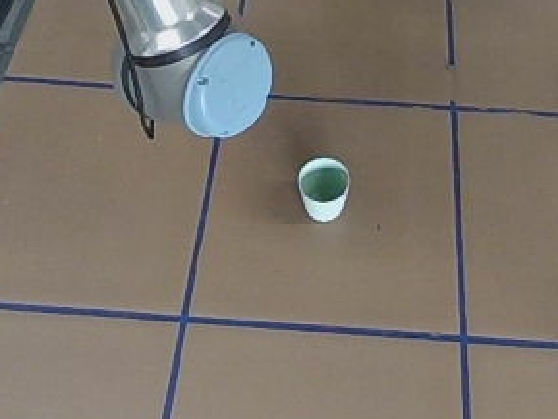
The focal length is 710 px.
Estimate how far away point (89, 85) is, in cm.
126.5
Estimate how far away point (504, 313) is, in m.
1.032
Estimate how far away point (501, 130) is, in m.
1.215
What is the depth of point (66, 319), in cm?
102.4
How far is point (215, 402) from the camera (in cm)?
95.9
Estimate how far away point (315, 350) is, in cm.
99.8
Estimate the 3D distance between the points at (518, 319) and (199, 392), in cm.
45.9
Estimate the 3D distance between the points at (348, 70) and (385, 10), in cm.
16.5
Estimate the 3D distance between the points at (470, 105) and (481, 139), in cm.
7.3
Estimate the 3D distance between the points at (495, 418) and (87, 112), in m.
0.806
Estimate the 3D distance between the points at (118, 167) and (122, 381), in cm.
34.5
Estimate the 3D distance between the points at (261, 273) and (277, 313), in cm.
6.7
